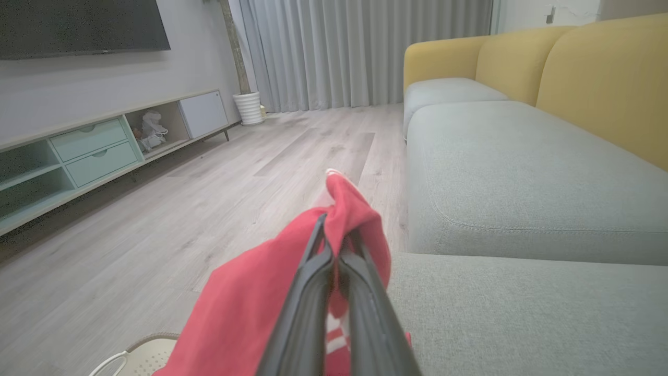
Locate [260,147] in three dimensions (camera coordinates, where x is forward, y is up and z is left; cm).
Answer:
(225.8, 46.1, 64.8)

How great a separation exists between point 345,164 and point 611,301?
1.51 metres

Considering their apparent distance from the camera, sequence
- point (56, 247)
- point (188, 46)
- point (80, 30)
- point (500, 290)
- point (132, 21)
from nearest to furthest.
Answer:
point (500, 290) < point (56, 247) < point (80, 30) < point (132, 21) < point (188, 46)

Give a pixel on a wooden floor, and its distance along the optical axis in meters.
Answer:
(172, 209), 1.402 meters

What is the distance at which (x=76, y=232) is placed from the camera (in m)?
1.30

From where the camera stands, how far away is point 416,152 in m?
0.88

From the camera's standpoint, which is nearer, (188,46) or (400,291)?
(400,291)

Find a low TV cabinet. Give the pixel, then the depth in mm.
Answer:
(94,146), 1446 mm

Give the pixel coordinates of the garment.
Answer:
[250, 303]

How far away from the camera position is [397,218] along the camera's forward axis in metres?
1.10

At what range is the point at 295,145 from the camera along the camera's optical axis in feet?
7.23

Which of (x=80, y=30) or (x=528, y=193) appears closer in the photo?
(x=528, y=193)

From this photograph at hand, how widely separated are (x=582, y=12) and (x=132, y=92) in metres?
3.07

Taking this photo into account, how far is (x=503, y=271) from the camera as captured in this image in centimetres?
32.2

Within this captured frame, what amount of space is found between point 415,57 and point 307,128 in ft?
4.12

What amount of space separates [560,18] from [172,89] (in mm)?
3055

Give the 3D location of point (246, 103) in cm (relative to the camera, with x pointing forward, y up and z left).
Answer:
(309.7, 117.2, 106.6)

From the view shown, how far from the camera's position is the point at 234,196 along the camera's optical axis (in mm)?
1466

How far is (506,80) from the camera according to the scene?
1.54 metres

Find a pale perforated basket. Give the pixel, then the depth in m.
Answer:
(146, 357), 0.537 m

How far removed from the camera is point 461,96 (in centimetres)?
147.7
